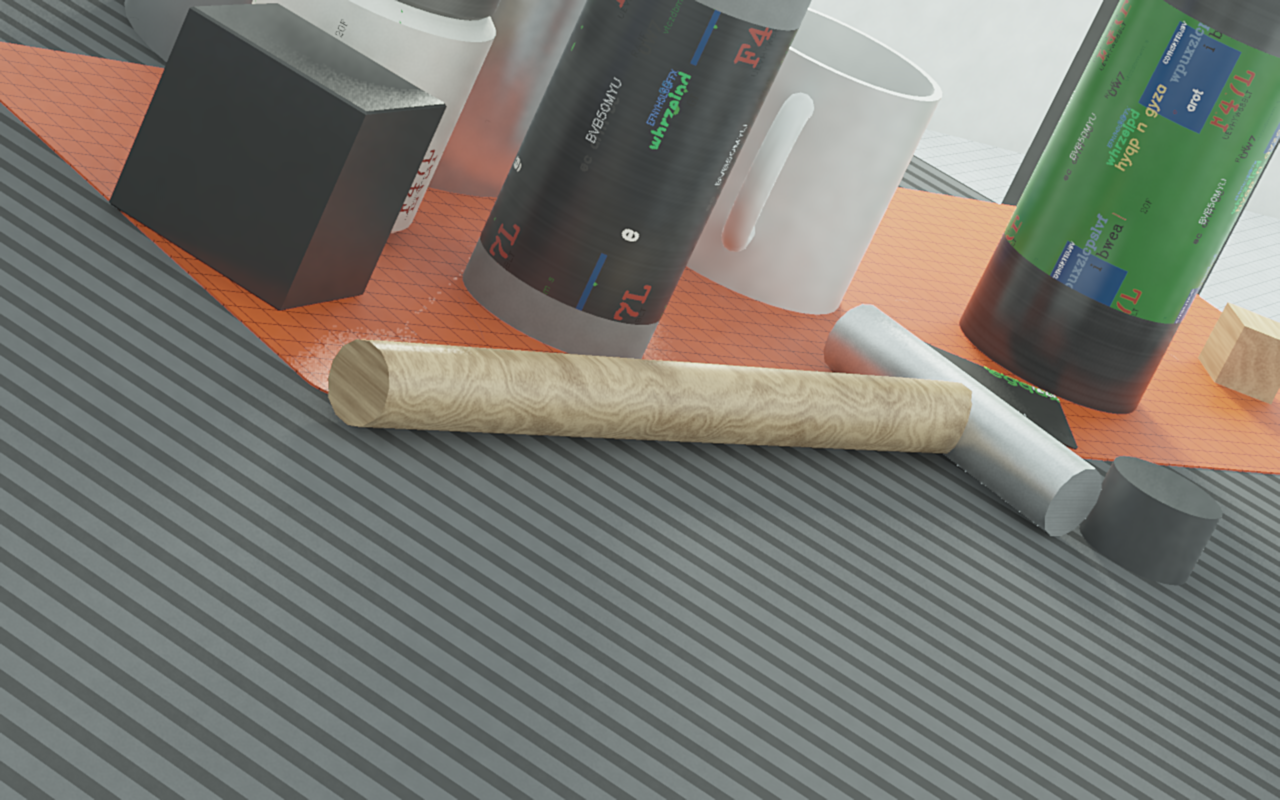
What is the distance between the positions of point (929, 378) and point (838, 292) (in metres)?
0.104

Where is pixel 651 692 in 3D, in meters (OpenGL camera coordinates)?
(0.003, -0.077, -0.972)

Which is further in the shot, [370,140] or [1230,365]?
[1230,365]

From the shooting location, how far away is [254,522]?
0.961m

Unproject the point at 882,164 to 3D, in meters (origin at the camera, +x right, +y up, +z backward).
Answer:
(0.087, 0.085, -1.329)

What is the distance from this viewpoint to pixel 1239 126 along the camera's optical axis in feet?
4.452

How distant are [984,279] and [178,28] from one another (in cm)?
32.9

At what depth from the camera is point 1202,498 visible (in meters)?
1.256

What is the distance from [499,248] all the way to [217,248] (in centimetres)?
11.3

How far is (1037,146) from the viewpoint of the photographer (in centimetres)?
359.7

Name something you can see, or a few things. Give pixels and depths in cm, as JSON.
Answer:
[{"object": "mug", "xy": [817, 169], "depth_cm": 131.8}, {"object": "cylinder", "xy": [1151, 520], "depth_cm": 123.4}]

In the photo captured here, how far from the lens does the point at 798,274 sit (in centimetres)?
133.5

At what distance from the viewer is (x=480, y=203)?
1.296 meters

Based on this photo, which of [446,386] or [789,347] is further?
[789,347]

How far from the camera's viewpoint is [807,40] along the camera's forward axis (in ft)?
4.545

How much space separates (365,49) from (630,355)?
0.133 metres

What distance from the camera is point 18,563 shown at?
0.879m

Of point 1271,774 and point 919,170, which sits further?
point 919,170
